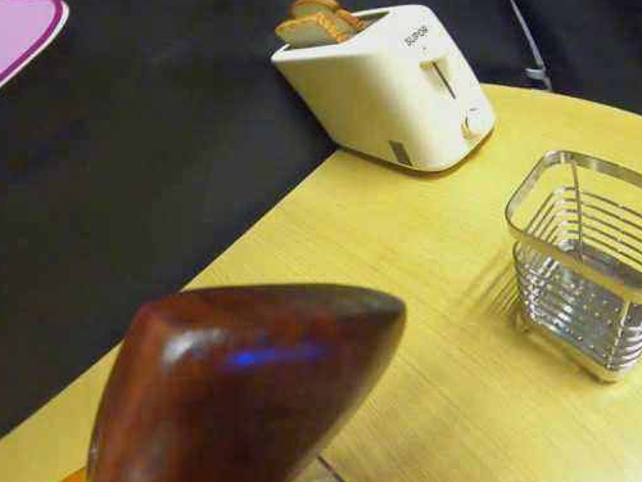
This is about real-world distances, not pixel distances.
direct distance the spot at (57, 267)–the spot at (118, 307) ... 4.3 inches.
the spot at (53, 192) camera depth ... 13.5 inches.
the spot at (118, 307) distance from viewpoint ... 18.0 inches.
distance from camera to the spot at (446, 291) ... 13.3 inches.
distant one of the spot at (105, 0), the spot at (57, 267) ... The spot at (57, 267).
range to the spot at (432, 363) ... 11.6 inches.
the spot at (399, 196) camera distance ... 18.0 inches.
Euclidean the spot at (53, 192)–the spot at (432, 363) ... 15.2 inches.
